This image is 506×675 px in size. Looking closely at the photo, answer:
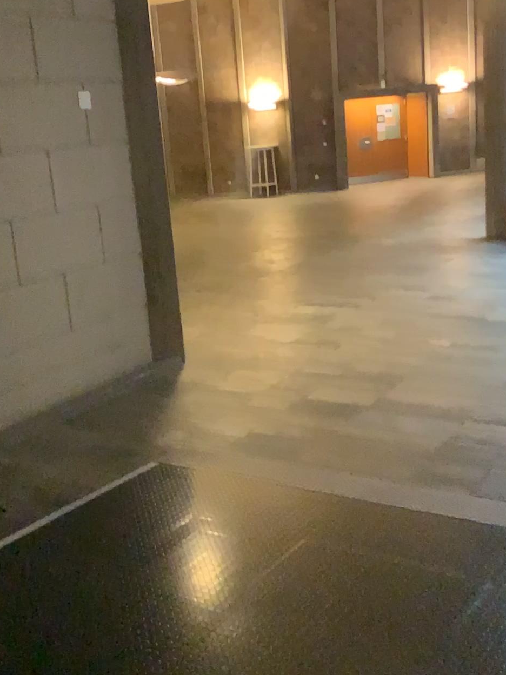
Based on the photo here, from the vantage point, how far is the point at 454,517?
3.70 meters

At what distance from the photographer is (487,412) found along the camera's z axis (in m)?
4.95

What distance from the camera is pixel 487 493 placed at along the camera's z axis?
3919 mm

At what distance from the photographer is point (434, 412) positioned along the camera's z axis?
5010mm

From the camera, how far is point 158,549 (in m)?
3.49

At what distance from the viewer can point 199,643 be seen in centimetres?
279

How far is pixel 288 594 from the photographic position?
308 cm

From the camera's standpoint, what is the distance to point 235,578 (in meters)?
3.22

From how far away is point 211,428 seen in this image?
4984 millimetres
